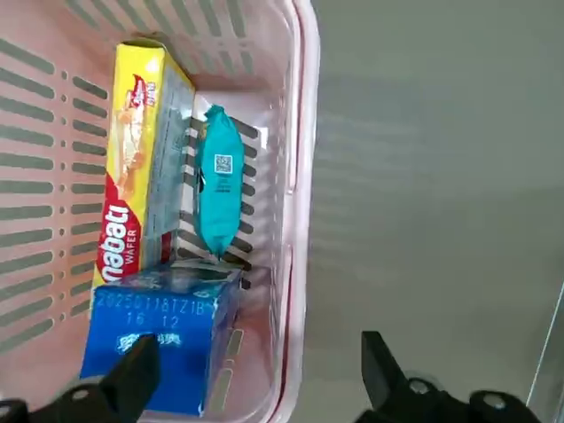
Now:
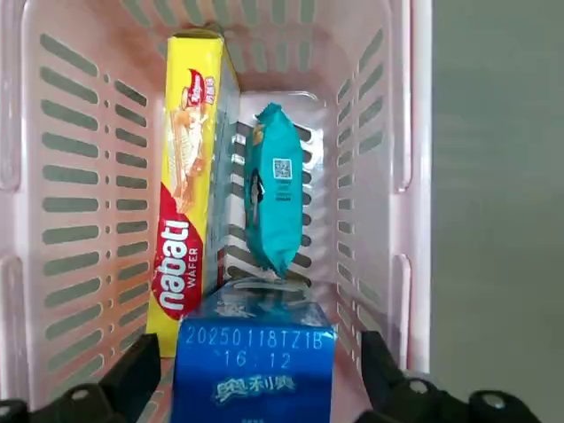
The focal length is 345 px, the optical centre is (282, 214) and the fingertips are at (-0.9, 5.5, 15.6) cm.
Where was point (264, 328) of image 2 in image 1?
[160, 296]
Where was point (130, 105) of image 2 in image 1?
[89, 98]
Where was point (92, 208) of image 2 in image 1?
[46, 191]
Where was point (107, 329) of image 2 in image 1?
[59, 296]
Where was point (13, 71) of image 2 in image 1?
out of view
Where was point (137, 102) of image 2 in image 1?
[97, 96]
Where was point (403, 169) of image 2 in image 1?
[290, 175]
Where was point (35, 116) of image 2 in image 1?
out of view
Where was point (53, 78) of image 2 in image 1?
[7, 76]
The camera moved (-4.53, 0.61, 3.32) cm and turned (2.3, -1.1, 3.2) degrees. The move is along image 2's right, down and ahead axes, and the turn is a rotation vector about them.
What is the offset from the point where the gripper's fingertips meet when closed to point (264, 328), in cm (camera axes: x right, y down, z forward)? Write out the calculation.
Match in image 1: (160, 296)
Lens distortion: small
With the camera's turn undone = (160, 296) rotated by (-2.3, 1.1, -3.2) degrees = (171, 317)
Parallax in x = 171 − 264 = -93 px
Pixels from centre = 171 − 282 = -111 px
Depth = (focal length × move right − pixels from centre × move ahead) ÷ parallax = (345 × (-4.53) − (-111) × 3.32) ÷ (-93) = (-1562.85 − (-368.52)) ÷ (-93) = -1194.33 ÷ (-93) = 12.8 cm
Right of the camera = (x − centre x) × depth ÷ focal length = (264 − 282) × 12.8 ÷ 345 = -0.7 cm
Down from the camera = (y − centre y) × depth ÷ focal length = (328 − 214) × 12.8 ÷ 345 = 4.2 cm
From the fingertips = (right, down, depth) − fingertips = (-0.7, 4.2, 12.8) − (-0.9, 5.5, 15.6) = (0.2, -1.3, -2.8) cm
Between the fingers? maybe
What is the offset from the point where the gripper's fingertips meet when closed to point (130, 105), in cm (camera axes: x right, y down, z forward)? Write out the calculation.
Match in image 1: (89, 98)
Lens distortion: small
With the camera's turn undone = (89, 98) rotated by (-2.3, 1.1, -3.2) degrees = (94, 125)
Parallax in x = 94 − 130 = -36 px
Pixels from centre = 94 − 282 = -188 px
Depth = (focal length × move right − pixels from centre × move ahead) ÷ parallax = (345 × (-4.53) − (-188) × 3.32) ÷ (-36) = (-1562.85 − (-624.16)) ÷ (-36) = -938.69 ÷ (-36) = 26.1 cm
Right of the camera ≈ -11.6 cm
Down from the camera ≈ -8.3 cm
From the fingertips = (right, down, depth) − fingertips = (-11.6, -8.3, 26.1) − (-0.9, 5.5, 15.6) = (-10.7, -13.8, 10.5) cm
Between the fingers? no
